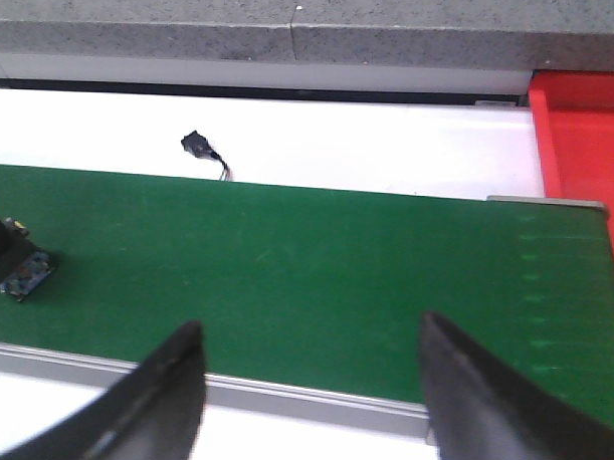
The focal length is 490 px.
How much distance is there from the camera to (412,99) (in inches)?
20.31

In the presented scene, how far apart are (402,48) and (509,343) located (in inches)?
10.92

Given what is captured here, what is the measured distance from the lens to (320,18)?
44.7 centimetres

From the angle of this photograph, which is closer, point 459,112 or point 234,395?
point 234,395

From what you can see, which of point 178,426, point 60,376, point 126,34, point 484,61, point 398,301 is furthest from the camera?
point 126,34

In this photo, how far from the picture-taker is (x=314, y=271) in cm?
32.9

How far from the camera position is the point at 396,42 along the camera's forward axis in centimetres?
44.0

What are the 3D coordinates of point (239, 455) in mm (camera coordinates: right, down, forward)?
(-44, 149, 333)

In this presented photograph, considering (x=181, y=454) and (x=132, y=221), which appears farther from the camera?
(x=132, y=221)

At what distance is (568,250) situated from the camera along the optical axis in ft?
1.052

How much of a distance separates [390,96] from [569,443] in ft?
1.598

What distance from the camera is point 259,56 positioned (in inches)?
18.80

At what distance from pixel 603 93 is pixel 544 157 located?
4.33 inches

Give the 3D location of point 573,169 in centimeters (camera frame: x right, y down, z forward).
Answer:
(23.5, -5.4, 44.0)

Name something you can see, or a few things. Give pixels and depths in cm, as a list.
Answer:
- red tray (583, 160): 44.5 cm

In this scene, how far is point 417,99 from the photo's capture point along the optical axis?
515 millimetres

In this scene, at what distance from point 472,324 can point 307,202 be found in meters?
0.140

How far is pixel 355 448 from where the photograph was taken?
0.328 metres
